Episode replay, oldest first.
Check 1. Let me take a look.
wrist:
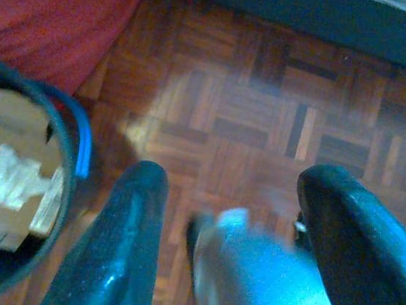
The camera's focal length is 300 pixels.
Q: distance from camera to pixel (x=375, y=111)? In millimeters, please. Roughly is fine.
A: About 698 millimetres
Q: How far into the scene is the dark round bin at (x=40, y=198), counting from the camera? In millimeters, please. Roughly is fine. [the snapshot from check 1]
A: About 494 millimetres
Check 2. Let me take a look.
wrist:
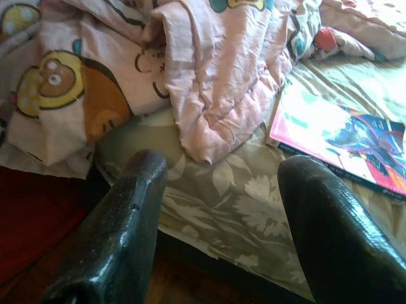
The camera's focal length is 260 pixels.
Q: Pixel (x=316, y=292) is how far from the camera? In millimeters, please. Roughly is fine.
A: About 73 millimetres
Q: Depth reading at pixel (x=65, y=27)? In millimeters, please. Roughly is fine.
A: About 355 millimetres
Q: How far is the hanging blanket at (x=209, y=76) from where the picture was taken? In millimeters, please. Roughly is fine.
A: About 377 millimetres
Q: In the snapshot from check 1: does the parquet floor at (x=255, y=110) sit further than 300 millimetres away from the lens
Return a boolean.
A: True
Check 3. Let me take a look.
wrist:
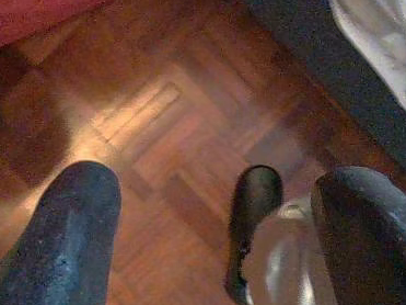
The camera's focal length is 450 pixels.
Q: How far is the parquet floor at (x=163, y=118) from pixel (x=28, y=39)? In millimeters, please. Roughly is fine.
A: About 216 millimetres
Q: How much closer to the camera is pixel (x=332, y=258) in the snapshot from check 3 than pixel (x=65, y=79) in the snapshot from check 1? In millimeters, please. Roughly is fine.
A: 430 millimetres
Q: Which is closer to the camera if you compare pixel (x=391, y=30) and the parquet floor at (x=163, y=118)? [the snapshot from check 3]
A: Pixel (x=391, y=30)
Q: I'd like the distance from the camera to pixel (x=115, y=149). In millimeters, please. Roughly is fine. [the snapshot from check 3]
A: About 622 millimetres
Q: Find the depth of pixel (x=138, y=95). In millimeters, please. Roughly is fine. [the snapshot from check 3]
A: About 628 millimetres
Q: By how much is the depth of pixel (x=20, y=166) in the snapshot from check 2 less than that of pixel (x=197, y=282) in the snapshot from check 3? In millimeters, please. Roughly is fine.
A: 250 millimetres
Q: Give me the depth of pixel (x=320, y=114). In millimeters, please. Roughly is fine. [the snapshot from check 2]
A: About 428 millimetres
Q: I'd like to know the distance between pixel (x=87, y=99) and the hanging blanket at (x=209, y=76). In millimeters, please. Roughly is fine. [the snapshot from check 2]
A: About 171 millimetres
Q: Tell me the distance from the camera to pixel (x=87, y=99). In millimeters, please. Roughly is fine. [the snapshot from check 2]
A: About 326 millimetres
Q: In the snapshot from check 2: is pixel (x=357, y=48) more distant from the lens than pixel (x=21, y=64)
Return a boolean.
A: True
